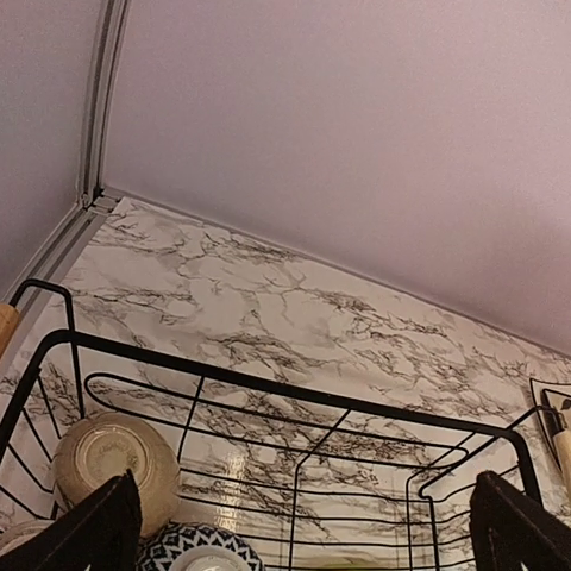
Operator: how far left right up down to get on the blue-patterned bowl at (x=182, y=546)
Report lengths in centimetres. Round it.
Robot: Left by 9 cm / down by 19 cm
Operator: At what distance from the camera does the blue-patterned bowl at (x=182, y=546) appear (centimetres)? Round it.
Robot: Approx. 25 cm
